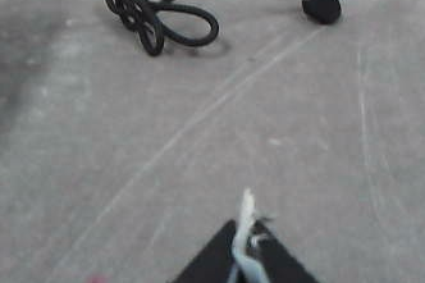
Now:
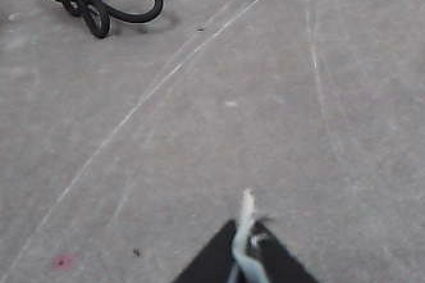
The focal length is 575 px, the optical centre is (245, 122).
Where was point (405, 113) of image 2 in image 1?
out of view
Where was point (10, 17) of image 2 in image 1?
[68, 22]
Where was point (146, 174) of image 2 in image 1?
[185, 204]
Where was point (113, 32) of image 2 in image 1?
[166, 52]
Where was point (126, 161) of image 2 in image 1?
[166, 188]
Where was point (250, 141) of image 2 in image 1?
[290, 184]
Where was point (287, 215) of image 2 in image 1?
[321, 268]
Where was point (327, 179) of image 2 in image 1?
[365, 236]
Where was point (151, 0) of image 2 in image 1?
[207, 25]
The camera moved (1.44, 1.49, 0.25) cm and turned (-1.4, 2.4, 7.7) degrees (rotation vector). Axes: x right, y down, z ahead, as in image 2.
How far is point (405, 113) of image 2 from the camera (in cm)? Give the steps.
Match in image 1: out of view, so can't triangulate
Depth by eye ≈ 36.4 cm
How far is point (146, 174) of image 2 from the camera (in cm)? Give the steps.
Match in image 1: (185, 204)
Lens distortion: small
With the camera's turn undone = (185, 204) rotated by (1.4, -2.4, -7.7) degrees = (171, 199)
Disparity in x = 171 - 146 = 25 px
Pixels from centre = 171 - 245 = -74 px
Depth = (focal length * move right - pixels from centre * move ahead) / disparity = (575 * 1.44 - (-74) * 0.25) / 25 = (828 - (-18.5)) / 25 = 846.5 / 25 = 33.9 cm
